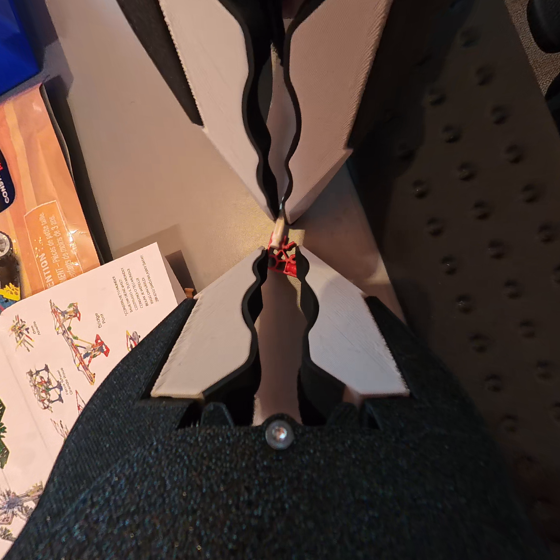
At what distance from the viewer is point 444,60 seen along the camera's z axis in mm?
126

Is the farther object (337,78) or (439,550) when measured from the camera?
(337,78)

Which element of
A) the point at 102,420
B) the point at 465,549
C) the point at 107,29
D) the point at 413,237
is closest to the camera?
the point at 465,549

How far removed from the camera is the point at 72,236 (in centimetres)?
17.0

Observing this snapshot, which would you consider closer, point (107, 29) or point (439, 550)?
point (439, 550)

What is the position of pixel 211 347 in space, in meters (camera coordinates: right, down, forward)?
(-0.021, 0.021, 0.076)

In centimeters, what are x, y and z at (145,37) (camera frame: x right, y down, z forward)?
(-4.2, -7.7, 7.8)

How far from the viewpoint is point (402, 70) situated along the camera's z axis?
6.9cm

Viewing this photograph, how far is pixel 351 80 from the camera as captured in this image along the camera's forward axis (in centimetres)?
7.4

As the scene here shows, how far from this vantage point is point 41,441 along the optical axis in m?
0.182

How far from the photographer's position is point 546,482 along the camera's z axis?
4.89 inches

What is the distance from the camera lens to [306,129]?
0.297ft

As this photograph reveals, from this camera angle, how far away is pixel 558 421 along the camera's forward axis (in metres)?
0.122

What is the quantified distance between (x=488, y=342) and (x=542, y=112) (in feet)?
0.390

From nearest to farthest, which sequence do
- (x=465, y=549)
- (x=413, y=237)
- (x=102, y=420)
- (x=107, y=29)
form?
(x=465, y=549), (x=102, y=420), (x=413, y=237), (x=107, y=29)

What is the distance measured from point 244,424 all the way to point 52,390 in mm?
132

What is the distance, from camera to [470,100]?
12.5 cm

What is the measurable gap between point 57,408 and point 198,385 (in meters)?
0.179

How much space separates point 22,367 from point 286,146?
0.778 feet

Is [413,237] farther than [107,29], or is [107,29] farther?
[107,29]

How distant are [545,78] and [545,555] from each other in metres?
1.186

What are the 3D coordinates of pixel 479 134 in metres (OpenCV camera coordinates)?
(0.104, -0.075, 0.125)

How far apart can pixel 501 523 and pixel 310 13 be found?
0.118m
